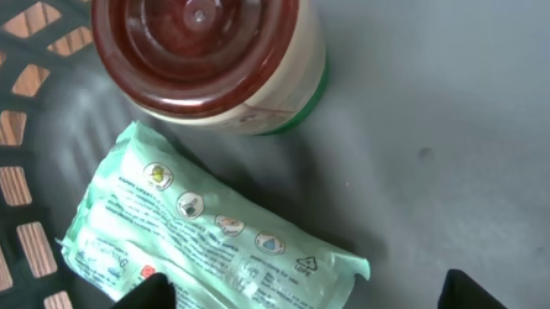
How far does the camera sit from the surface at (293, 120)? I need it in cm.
17.0 cm
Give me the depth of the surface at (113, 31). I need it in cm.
11.8 cm
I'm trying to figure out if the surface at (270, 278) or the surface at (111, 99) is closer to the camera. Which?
The surface at (270, 278)
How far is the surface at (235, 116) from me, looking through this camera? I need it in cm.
11.9 cm
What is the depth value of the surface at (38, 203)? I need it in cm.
20.3 cm
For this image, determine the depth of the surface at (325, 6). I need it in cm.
19.1 cm
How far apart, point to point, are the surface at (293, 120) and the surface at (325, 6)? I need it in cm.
6.2 cm
